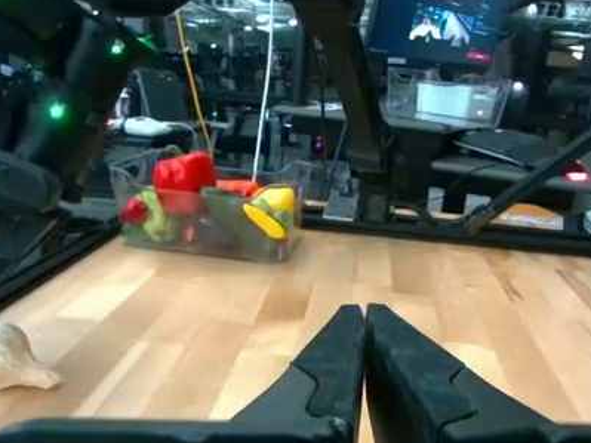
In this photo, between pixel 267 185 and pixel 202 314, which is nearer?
pixel 202 314

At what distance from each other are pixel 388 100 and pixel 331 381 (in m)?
1.21

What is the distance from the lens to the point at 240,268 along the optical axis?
60.1 centimetres

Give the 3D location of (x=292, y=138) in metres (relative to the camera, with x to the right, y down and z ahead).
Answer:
(-0.006, -0.217, 1.271)

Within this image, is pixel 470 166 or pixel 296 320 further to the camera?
pixel 470 166

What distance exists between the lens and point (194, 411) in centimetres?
34.6

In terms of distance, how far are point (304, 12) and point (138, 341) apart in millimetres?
398

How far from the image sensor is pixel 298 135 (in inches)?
49.44

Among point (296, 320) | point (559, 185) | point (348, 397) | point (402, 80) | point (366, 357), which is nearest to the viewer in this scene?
point (348, 397)

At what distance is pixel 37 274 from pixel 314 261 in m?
0.32

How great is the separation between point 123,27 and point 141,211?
327 mm

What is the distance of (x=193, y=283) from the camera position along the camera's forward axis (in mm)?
555

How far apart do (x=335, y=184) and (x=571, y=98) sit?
318.8cm

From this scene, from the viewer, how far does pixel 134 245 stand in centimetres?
65.7

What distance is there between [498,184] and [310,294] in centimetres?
62.6

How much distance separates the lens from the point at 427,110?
1174 mm

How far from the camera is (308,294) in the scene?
0.54 metres

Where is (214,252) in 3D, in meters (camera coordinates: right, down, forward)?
(-0.106, 0.041, 0.636)

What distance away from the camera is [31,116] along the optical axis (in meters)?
0.33

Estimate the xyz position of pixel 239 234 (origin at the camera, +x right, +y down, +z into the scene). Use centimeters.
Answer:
(-7.1, 1.8, 62.1)

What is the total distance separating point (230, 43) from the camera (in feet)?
10.41

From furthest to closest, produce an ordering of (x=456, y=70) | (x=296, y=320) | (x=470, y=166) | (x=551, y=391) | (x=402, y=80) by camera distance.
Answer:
(x=456, y=70) > (x=402, y=80) > (x=470, y=166) > (x=296, y=320) > (x=551, y=391)

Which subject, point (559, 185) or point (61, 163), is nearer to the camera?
point (61, 163)
